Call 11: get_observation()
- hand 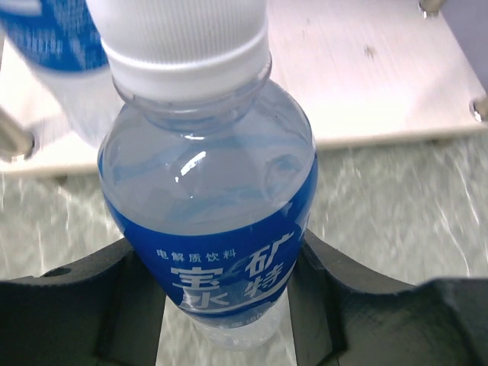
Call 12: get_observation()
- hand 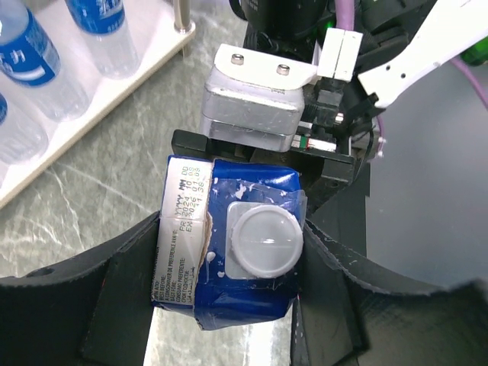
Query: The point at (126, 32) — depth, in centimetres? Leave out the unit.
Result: 40
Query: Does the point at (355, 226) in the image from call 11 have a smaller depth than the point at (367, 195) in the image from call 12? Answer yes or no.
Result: yes
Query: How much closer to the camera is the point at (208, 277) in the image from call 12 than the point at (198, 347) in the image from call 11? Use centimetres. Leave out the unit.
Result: 14
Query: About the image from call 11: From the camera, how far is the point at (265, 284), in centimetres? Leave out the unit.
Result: 9
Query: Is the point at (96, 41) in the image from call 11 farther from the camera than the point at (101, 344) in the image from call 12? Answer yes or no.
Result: yes
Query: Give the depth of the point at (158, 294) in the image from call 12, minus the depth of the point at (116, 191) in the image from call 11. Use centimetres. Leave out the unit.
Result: 5
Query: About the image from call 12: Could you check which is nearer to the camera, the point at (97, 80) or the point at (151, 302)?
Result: point at (151, 302)
